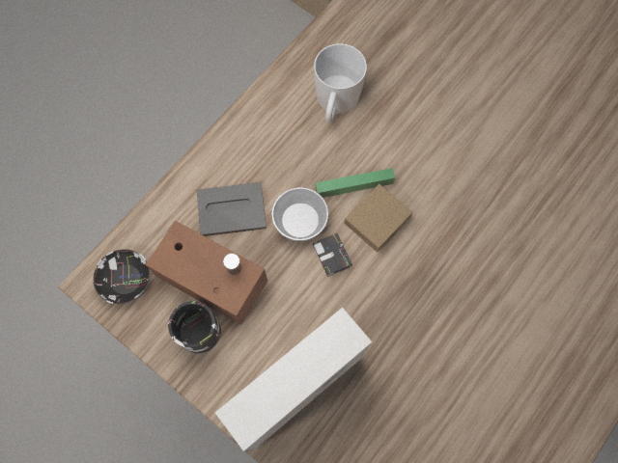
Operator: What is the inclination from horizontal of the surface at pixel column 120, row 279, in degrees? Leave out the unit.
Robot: 0
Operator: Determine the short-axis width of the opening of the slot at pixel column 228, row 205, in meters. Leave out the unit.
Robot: 0.017
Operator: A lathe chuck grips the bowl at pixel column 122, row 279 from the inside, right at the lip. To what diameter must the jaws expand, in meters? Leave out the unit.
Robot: 0.083
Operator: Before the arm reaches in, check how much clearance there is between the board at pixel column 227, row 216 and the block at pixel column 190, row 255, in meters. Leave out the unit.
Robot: 0.011
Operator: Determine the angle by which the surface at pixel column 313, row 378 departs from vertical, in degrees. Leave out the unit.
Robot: 90
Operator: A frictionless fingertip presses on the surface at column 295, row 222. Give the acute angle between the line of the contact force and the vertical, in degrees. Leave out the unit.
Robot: 0
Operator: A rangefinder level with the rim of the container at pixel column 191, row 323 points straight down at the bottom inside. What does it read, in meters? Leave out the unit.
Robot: 0.062
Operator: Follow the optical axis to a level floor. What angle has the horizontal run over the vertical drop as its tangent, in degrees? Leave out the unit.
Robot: 19
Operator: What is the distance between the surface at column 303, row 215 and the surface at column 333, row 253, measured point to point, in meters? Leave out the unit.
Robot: 0.080
